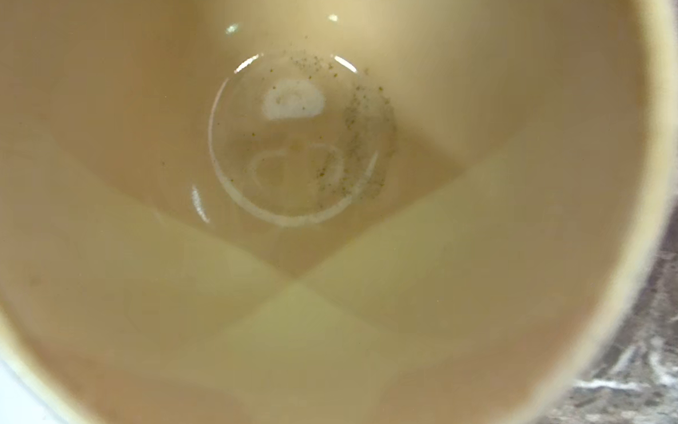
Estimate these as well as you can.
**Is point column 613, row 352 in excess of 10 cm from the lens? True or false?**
True

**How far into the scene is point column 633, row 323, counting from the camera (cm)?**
25.7 cm

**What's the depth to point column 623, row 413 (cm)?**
25.6 cm

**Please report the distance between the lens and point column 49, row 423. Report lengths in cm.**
20.9 cm

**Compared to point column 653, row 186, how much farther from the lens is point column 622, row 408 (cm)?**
20.2 cm

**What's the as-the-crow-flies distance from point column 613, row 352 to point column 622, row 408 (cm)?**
2.9 cm

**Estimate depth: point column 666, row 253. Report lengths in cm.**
26.0 cm

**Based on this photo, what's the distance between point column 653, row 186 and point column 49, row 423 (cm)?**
27.8 cm

